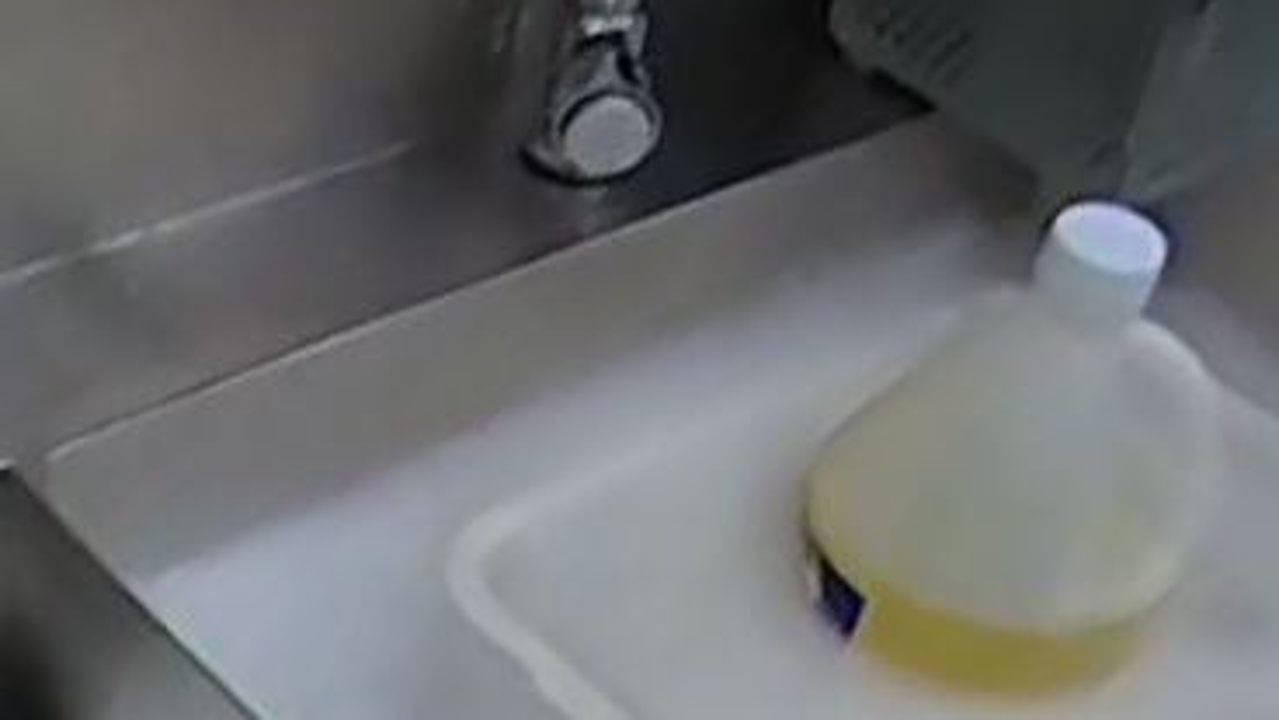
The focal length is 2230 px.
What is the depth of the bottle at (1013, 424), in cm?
83.0
